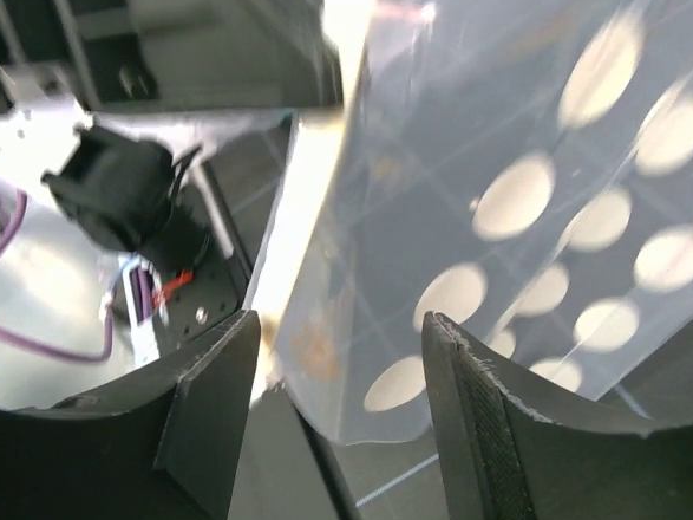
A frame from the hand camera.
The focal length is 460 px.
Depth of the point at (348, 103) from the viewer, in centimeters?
approximately 9.8 centimeters
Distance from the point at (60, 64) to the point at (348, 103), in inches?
approximately 3.8 inches
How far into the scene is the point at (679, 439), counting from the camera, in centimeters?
approximately 3.4 centimeters
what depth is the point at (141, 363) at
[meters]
approximately 0.420 meters
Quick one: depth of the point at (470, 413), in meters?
approximately 0.088 meters
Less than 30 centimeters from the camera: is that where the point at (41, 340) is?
no
